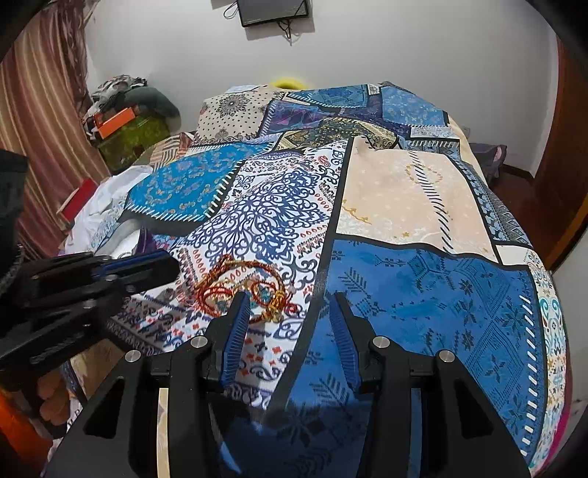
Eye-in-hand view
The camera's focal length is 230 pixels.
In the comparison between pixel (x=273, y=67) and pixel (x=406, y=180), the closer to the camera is pixel (x=406, y=180).
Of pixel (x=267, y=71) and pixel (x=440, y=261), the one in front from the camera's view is pixel (x=440, y=261).
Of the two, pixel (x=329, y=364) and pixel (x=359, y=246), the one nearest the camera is pixel (x=329, y=364).
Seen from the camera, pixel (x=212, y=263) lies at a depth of 17 cm.
